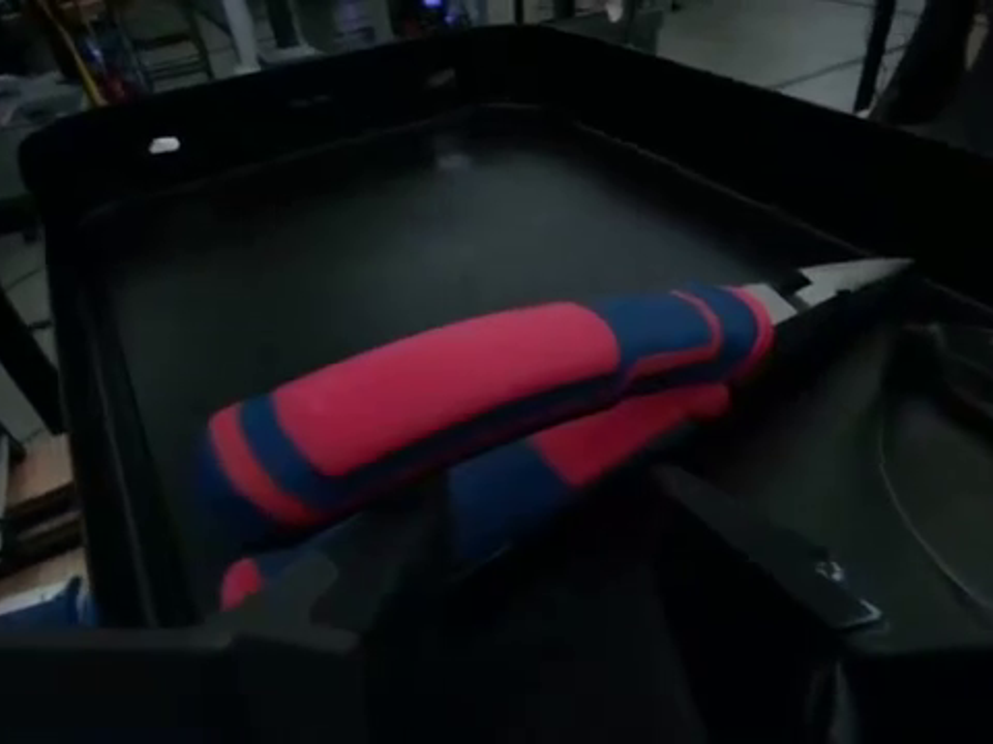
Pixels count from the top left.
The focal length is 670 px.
For the TCP to reach the pliers at [476, 404], what translation is needed in the TCP frame (inches)? Digits only. Count right and up and forward as positive.
Answer: -0.4, 0.7, -0.3
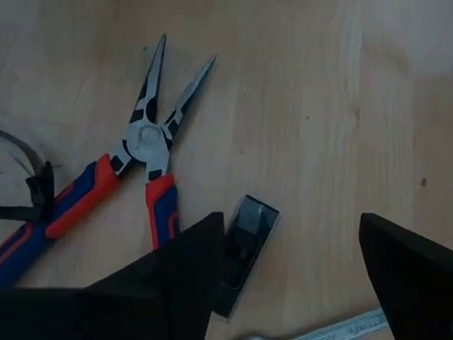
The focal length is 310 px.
For the TCP to reach the slim black-and-silver bar at [244, 247], what translation is needed in the TCP frame (inches)? Digits only. Use signs: + is right and up and forward.
Answer: -0.8, -1.8, 2.0
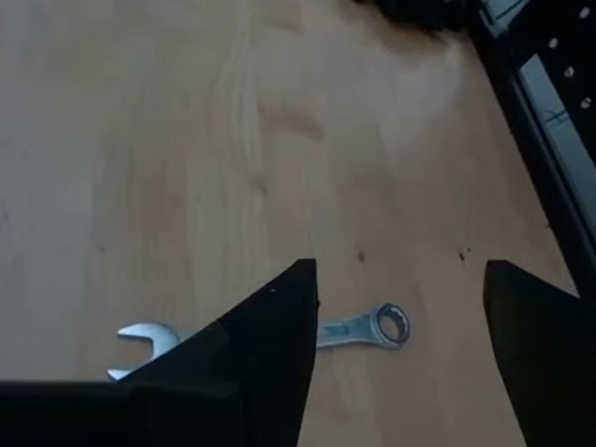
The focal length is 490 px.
For the TCP to reach the wrench at [351, 330], what translation is needed in the TCP frame (inches)? Digits only. Positive means right and up and forward.
Answer: -0.4, -4.0, 4.7
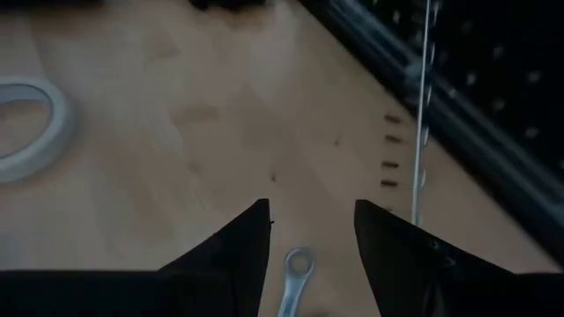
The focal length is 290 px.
For the TCP to reach the wrench at [295, 278], what translation is needed in the TCP frame (inches)? Digits only. Count right and up and forward as positive.
Answer: -0.1, -4.1, 2.9
